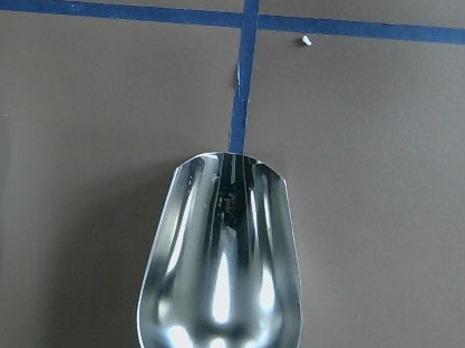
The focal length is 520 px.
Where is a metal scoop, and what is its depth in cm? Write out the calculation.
Position in the image: (220, 293)
Edge pixels: (145, 273), (298, 273)
Apparent span = 298 - 145 = 153 px
Actual span ~ 9.7 cm
Depth = focal length * actual span / apparent span = 520 * 9.7 / 153 = 33.0 cm
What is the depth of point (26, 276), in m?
0.363
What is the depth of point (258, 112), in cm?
34.7
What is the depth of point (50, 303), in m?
0.360
